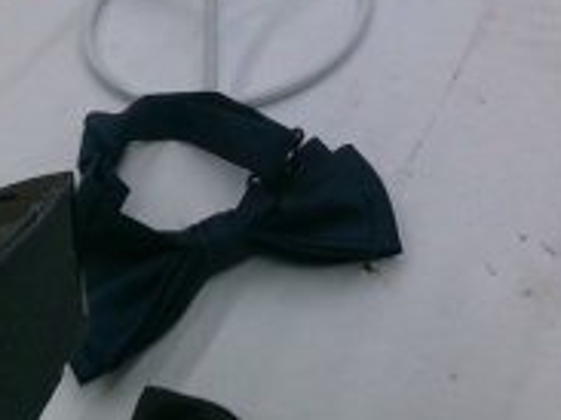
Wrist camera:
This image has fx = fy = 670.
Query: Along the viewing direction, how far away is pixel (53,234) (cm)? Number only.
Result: 9.0
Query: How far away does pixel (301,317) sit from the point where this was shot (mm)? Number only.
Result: 218
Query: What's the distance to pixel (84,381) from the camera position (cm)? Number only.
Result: 20.6
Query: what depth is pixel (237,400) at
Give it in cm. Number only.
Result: 20.6
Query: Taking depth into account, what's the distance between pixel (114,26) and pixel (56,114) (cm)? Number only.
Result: 5.9
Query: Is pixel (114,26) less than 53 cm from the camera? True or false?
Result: True
